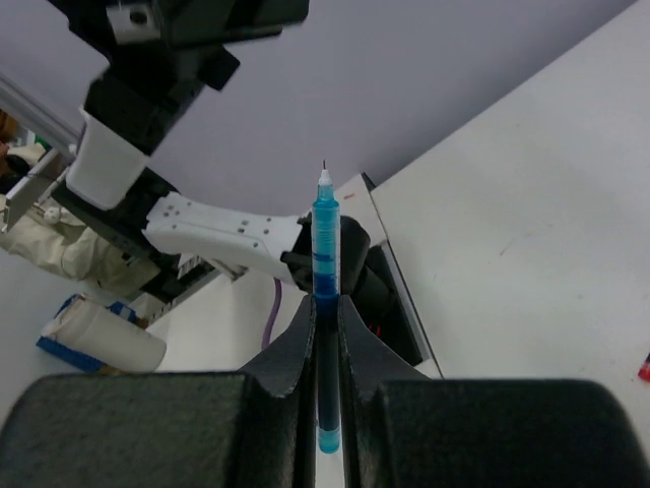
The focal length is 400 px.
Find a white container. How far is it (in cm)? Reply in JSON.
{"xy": [84, 327], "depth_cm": 66.5}
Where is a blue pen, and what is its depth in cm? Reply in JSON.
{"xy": [326, 214], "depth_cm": 12.9}
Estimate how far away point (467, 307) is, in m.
0.425
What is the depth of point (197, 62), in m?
0.255
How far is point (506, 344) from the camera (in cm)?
37.5
